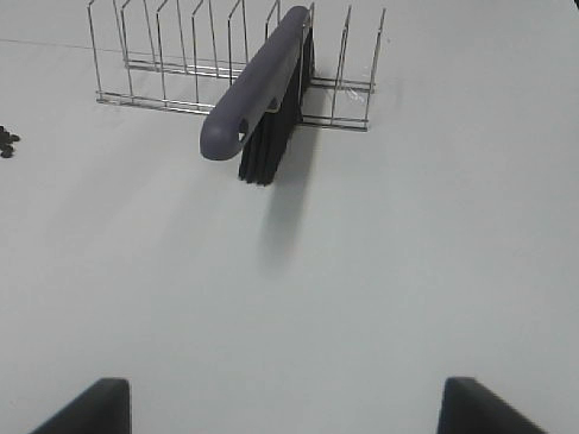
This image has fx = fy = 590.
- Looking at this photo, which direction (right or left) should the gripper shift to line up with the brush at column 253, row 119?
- left
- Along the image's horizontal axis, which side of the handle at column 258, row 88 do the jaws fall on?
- right
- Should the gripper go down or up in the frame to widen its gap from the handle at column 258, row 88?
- down
